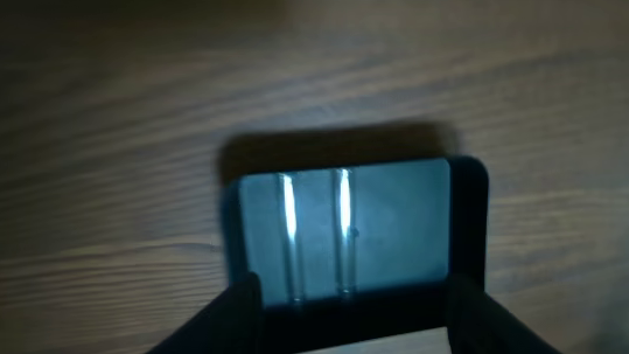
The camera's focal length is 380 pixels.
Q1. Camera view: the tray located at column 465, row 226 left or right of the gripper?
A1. Right.

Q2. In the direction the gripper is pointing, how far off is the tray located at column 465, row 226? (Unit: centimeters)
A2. Roughly 17.5 cm.

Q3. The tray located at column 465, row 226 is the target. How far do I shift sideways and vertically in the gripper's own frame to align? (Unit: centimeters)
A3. Right by 7.8 cm, then down by 10.7 cm.

